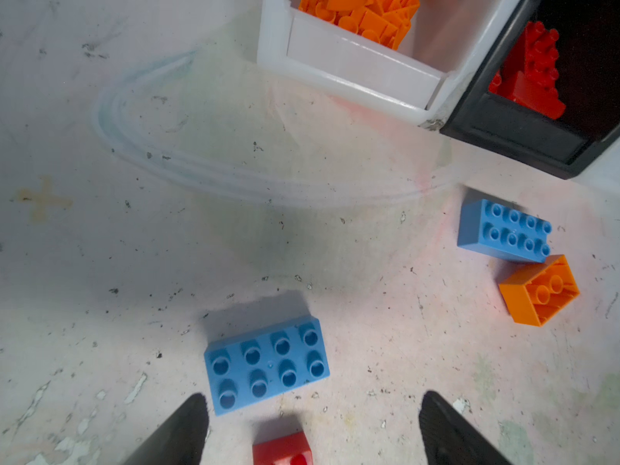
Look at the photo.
From the camera's perspective, if the gripper moves sideways to knock the orange plastic brick at pixel <539, 289> aside, is the gripper side farthest from the orange plastic brick at pixel <539, 289> its right or left?
Left
Which side of the orange plastic brick at pixel <539, 289> do I nudge, left or right, so it ends up farther from the middle of the image?
Left
With a gradient filter shading the upper part of the frame, which of the orange plastic brick at pixel <539, 289> or the blue brick at pixel <260, 364> receives heavier shading?
The orange plastic brick
